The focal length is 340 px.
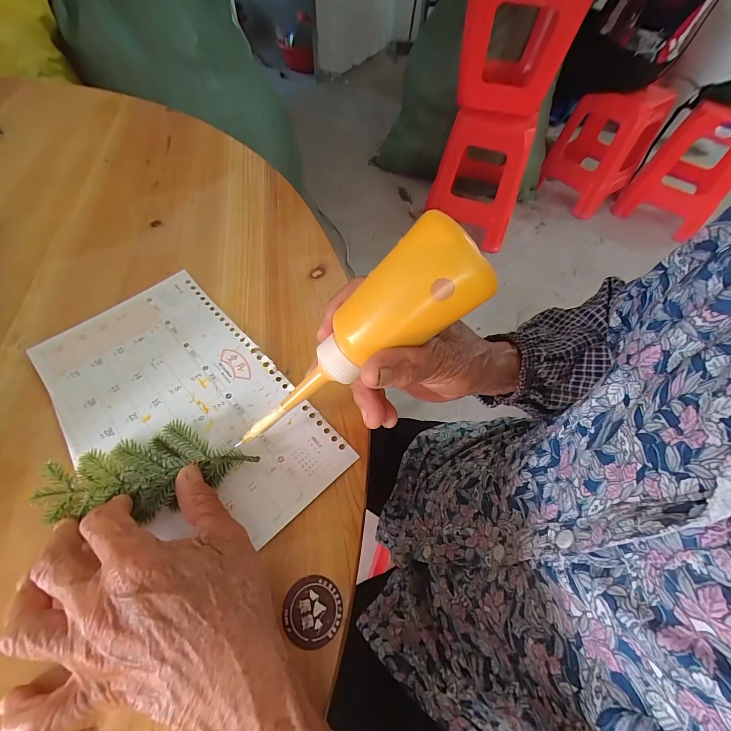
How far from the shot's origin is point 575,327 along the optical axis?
302 mm

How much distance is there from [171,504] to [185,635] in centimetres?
8.8

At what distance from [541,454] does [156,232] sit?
435 millimetres

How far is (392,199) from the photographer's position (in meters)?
1.452

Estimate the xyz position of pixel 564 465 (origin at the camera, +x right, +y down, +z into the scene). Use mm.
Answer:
(143, 72, 245)

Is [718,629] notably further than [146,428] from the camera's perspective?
No

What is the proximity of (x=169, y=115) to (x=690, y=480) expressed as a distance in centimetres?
67.0

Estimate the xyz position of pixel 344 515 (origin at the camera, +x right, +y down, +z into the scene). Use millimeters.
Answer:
(-14, 100, 227)

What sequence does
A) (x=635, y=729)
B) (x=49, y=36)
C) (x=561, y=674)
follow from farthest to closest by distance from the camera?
1. (x=49, y=36)
2. (x=561, y=674)
3. (x=635, y=729)

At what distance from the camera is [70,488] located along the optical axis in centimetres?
21.7

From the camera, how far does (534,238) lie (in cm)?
140.3

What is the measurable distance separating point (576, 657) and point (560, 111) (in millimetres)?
2046

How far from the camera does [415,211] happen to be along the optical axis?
1.485 metres

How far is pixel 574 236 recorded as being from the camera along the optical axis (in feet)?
4.655

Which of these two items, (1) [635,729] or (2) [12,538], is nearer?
(1) [635,729]

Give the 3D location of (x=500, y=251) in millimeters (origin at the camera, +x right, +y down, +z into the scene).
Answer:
(546, -462, 1383)

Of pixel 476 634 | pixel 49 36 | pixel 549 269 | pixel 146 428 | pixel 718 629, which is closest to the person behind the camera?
pixel 718 629

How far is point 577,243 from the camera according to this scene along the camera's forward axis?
139.1cm

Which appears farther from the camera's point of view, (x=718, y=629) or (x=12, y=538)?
(x=12, y=538)

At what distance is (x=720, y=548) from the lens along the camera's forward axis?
13.5 centimetres

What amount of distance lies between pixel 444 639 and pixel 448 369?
0.969 feet

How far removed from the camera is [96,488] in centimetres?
22.0

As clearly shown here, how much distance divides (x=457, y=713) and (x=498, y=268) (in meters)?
1.333
